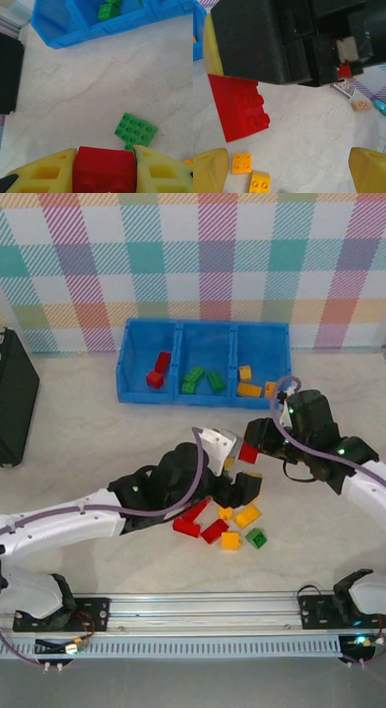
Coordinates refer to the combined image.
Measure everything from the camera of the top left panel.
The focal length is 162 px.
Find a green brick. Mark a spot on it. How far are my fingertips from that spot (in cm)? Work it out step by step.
Where the fingertips would meet: pixel (103, 156), depth ≈ 9.3 cm
Green brick: pixel (135, 131), depth ≈ 28.7 cm
Forward = object depth − fingertip depth = 28.7 − 9.3 = 19.4 cm
Right of the fingertips ≈ 6.0 cm
Down from the fingertips ≈ 2.9 cm
Distance = √(forward² + right² + down²) = √(19.4² + 6.0² + 2.9²) = 20.5 cm
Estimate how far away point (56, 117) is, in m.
0.458
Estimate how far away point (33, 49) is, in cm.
62.0
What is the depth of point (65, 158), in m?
0.076
